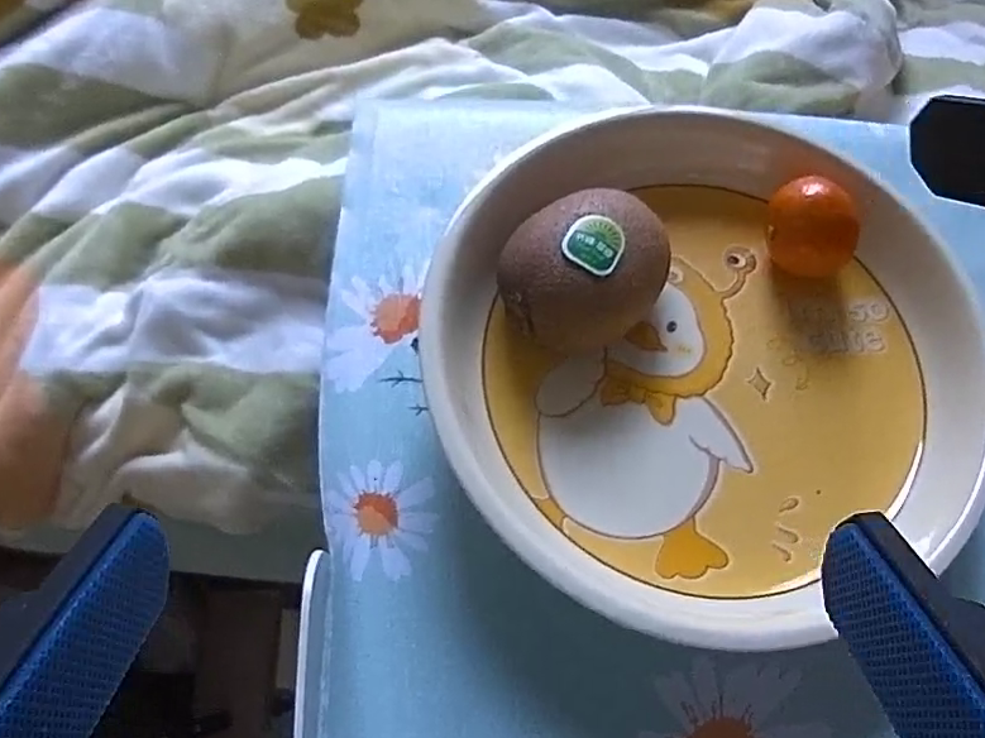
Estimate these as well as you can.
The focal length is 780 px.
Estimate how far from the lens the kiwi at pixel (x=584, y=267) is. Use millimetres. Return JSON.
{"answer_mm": 238}
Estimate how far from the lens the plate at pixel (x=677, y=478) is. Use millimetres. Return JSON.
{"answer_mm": 237}
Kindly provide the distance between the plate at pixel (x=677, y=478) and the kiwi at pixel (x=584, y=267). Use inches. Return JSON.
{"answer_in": 2.9}
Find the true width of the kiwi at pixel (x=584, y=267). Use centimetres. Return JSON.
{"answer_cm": 5.9}
